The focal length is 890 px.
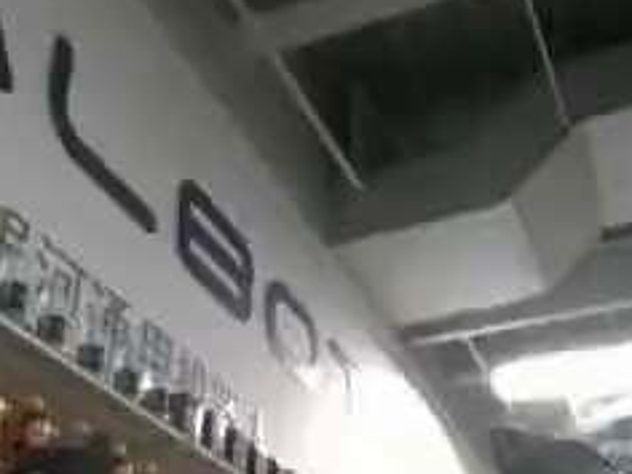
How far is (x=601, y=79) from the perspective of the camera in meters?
3.513

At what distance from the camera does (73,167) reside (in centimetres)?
224.0

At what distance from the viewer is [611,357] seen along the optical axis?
14.698 ft

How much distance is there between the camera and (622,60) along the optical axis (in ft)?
11.499

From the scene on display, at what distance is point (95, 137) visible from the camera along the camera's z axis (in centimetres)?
237.5

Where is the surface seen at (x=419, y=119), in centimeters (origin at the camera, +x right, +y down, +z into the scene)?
(45.4, -52.5, 400.4)

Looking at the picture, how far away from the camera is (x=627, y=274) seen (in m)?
4.113

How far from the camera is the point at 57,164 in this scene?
2176mm

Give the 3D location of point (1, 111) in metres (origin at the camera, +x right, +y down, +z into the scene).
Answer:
(-0.734, -0.292, 2.026)

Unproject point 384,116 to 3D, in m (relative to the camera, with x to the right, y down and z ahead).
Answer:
(0.301, -0.541, 4.029)

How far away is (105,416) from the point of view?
67.58 inches

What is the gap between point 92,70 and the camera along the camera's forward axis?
245.0 centimetres
